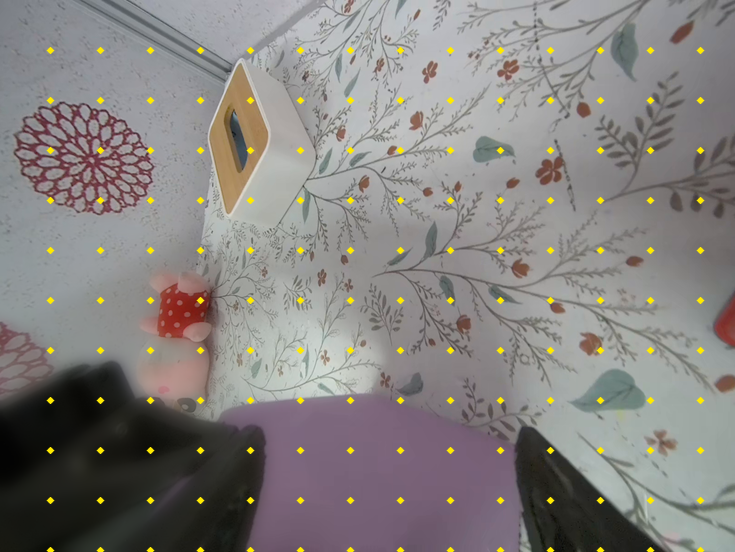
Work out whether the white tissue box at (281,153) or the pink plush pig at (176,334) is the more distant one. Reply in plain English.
The pink plush pig is further.

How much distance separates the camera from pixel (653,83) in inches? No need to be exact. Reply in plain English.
Estimated at 6 inches.

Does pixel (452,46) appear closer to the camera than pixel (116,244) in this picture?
Yes

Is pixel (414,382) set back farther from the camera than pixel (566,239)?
Yes

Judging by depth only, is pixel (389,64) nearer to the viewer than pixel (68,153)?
Yes

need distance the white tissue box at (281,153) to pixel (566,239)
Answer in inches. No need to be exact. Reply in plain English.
I get 11 inches.

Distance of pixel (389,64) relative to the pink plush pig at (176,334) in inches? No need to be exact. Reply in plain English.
~19 inches

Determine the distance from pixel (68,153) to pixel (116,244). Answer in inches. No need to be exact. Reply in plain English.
Roughly 6 inches.

